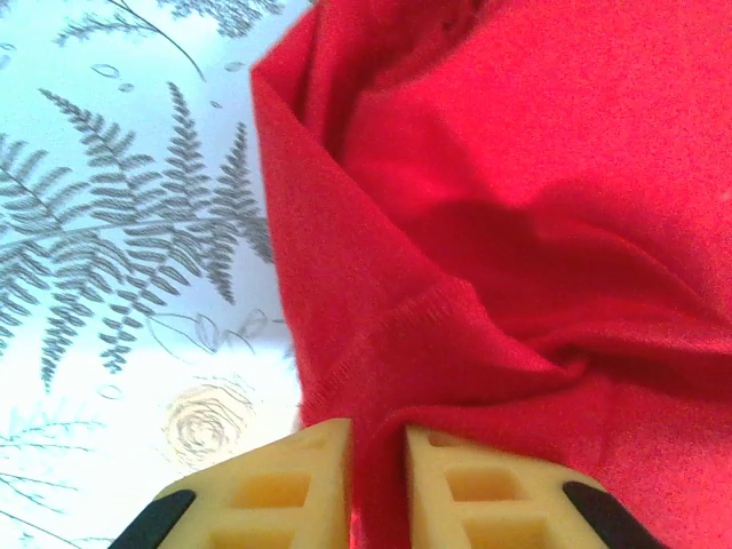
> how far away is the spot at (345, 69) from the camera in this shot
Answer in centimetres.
14.7 centimetres.
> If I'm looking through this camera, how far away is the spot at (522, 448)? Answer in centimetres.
7.3 centimetres.
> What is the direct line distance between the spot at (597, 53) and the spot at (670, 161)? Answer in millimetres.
44 millimetres.
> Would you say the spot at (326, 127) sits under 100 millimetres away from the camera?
No.
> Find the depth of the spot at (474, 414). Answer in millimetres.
79 millimetres.
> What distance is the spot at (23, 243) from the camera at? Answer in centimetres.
14.9 centimetres.
